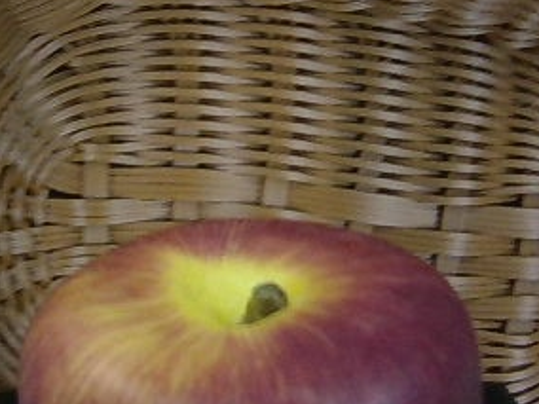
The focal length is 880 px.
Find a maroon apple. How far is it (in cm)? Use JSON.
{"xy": [247, 389], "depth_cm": 10.9}
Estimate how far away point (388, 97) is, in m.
0.32
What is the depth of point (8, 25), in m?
0.28
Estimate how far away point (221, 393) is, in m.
0.11
